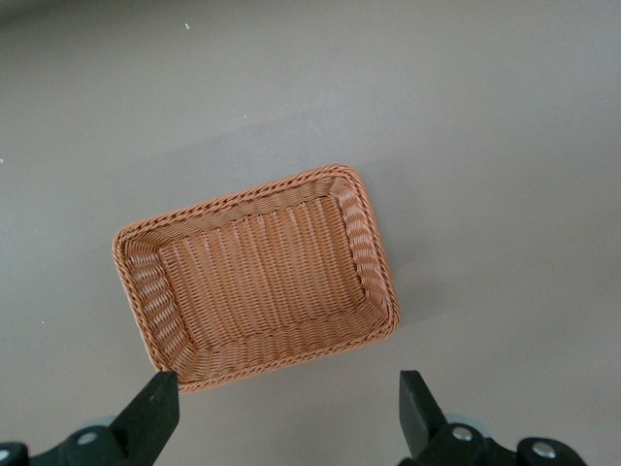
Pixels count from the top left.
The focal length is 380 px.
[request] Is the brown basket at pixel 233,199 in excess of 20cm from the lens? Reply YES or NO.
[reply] YES
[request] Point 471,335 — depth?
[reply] 57cm
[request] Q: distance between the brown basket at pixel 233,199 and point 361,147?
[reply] 20cm
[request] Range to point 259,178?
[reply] 54cm
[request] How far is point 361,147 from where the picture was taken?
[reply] 54cm
